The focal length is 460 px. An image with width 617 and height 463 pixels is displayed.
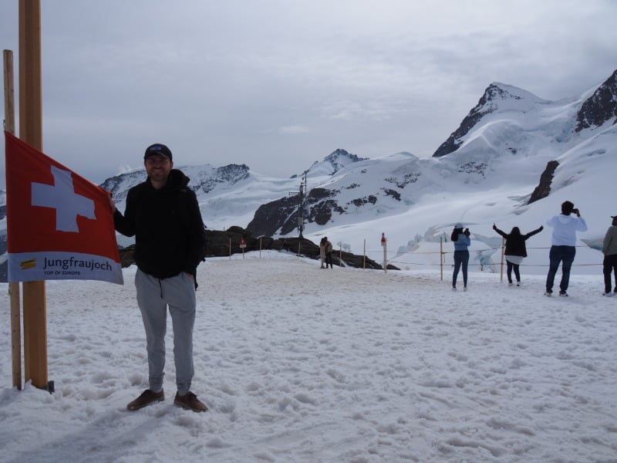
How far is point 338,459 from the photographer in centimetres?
298

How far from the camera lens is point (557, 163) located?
74.6 m

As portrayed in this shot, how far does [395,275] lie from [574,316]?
11.5m

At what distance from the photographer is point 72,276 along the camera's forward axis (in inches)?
149

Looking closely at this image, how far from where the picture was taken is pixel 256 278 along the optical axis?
1672cm

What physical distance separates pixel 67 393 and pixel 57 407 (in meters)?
0.41

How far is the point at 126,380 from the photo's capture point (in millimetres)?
4391

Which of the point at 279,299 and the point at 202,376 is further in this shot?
the point at 279,299

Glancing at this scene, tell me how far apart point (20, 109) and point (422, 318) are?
6.03 m

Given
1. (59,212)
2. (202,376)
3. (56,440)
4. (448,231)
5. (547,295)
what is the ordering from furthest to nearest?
(448,231), (547,295), (202,376), (59,212), (56,440)

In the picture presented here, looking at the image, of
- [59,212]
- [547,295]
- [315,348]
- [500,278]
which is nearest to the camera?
[59,212]

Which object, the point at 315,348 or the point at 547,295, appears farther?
the point at 547,295

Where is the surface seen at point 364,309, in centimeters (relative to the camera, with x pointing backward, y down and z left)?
(-854, 145, -105)

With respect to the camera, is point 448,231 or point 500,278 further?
point 448,231

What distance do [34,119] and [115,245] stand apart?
1222 mm

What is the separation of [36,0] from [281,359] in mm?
4149

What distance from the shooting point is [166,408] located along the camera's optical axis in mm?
3631

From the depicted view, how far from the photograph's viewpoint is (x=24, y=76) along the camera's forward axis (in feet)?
12.1

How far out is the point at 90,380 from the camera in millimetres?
4355

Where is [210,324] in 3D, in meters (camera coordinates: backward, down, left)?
(-7.29, 1.48, 1.56)

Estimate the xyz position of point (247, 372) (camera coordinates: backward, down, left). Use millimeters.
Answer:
(-4801, 1480, 637)

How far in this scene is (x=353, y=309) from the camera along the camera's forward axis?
8.56m

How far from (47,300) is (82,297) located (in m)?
0.78
